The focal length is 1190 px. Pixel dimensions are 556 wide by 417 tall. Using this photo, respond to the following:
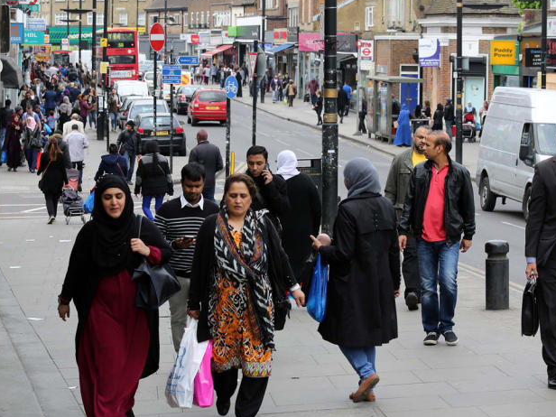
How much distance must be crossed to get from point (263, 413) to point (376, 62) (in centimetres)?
4943

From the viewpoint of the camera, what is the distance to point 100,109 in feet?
151

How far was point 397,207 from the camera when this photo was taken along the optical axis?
40.8ft

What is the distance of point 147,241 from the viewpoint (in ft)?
24.3

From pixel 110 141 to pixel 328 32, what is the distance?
31.2m

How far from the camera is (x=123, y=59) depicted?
235 ft

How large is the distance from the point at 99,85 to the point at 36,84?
3.86 m

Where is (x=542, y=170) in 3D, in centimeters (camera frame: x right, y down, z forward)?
(189, -27, 844)

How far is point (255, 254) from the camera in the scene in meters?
7.41

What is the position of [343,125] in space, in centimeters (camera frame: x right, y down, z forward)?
(317, -400, 5759)

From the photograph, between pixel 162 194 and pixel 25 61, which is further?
pixel 25 61

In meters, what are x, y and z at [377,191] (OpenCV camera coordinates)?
(0.69, -0.12, 8.25)

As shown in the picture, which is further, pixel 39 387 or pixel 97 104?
pixel 97 104

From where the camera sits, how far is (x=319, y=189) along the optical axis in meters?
16.6

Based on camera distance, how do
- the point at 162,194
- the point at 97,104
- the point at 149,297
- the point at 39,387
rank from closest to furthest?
1. the point at 149,297
2. the point at 39,387
3. the point at 162,194
4. the point at 97,104

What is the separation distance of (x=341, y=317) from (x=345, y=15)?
222 ft

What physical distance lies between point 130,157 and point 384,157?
577 inches

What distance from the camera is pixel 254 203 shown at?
1004 cm

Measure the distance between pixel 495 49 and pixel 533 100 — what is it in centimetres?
1940

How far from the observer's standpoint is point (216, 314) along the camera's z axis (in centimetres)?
744

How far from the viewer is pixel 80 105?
47.8m

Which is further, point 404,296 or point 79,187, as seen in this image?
point 79,187

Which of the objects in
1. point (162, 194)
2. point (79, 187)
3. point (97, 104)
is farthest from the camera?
point (97, 104)
